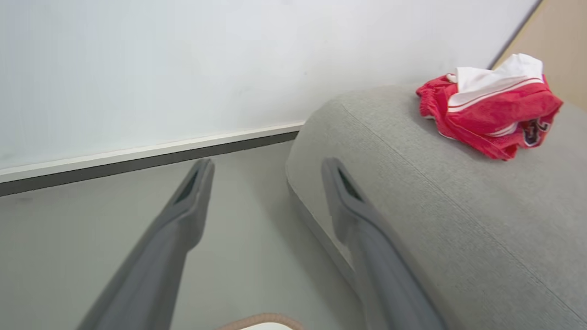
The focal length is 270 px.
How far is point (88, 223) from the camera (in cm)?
53.9
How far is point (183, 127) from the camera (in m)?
0.668
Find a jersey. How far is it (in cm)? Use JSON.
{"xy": [491, 110], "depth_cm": 38.5}
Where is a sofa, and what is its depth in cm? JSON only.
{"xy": [459, 220], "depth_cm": 35.0}
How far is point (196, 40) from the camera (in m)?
0.538
